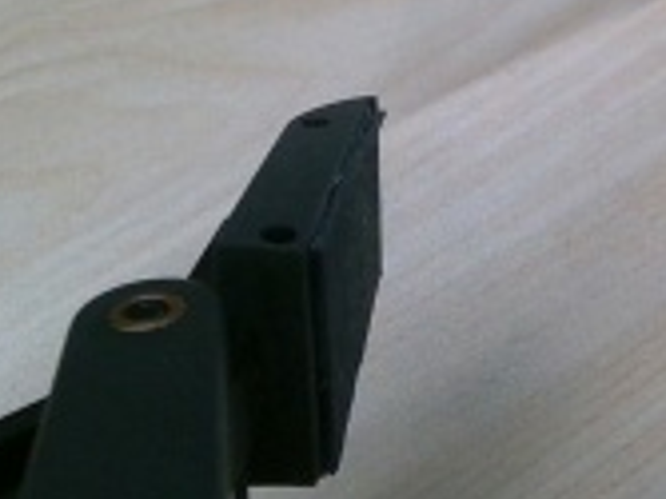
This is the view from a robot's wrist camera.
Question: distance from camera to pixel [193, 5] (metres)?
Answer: 0.173 m

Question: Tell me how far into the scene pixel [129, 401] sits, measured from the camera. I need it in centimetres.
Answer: 6.7 cm

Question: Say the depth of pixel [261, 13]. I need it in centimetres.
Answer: 17.2 cm

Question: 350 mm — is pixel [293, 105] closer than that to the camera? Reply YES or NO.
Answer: YES

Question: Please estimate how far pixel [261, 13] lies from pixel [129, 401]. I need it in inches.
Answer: 4.7 in

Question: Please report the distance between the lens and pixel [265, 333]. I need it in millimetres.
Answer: 82 mm

